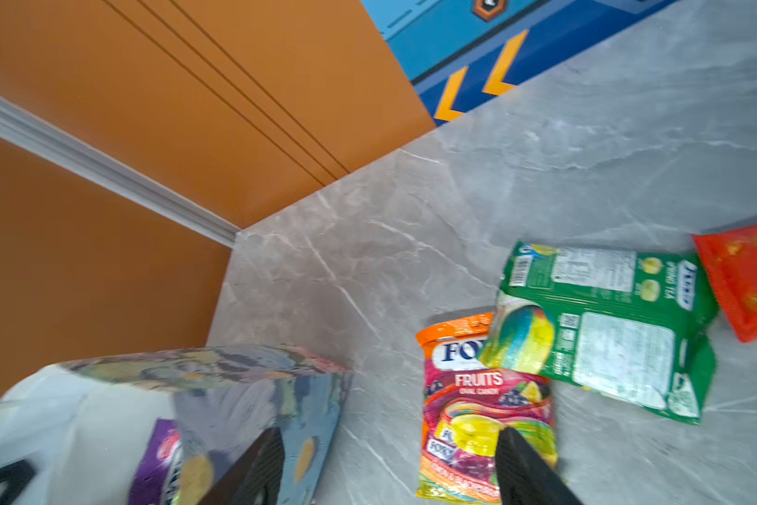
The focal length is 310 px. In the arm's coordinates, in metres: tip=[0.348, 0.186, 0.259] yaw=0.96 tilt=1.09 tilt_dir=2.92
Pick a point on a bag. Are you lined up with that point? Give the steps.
Bag: at (476, 400)
Going straight down, the gripper lands at: (554, 450)
Gap right in the image ≈ -0.054 m
Gap up in the image ≈ 0.039 m
Image right, in the arm's axes = (cos(yaw), sin(yaw)) = (cos(0.96), sin(0.96)) = (0.574, 0.819)
Image up, in the arm's axes = (-sin(yaw), cos(yaw)) = (-0.819, 0.574)
Move = gap right × image right + gap up × image up = -0.054 × (0.574, 0.819) + 0.039 × (-0.819, 0.574) = (-0.063, -0.022) m
Target = tip + move = (0.348, 0.186) + (-0.063, -0.022) = (0.285, 0.164) m
Length of the move = √((-0.063)² + (-0.022)²) = 0.067 m
Lined up (within 0.02 m)? 0.067 ≥ 0.02, so no
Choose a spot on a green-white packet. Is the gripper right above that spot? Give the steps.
Green-white packet: at (601, 320)
Going straight down, the gripper lands at: (554, 450)
Gap right in the image ≈ 0.062 m
Gap up in the image ≈ 0.089 m
Image right, in the arm's axes = (cos(yaw), sin(yaw)) = (cos(0.96), sin(0.96)) = (0.574, 0.819)
Image up, in the arm's axes = (-sin(yaw), cos(yaw)) = (-0.819, 0.574)
Move = gap right × image right + gap up × image up = 0.062 × (0.574, 0.819) + 0.089 × (-0.819, 0.574) = (-0.037, 0.102) m
Target = tip + move = (0.348, 0.186) + (-0.037, 0.102) = (0.311, 0.288) m
Length of the move = √((-0.037)² + 0.102²) = 0.109 m
Lined up (within 0.02 m)? 0.109 ≥ 0.02, so no
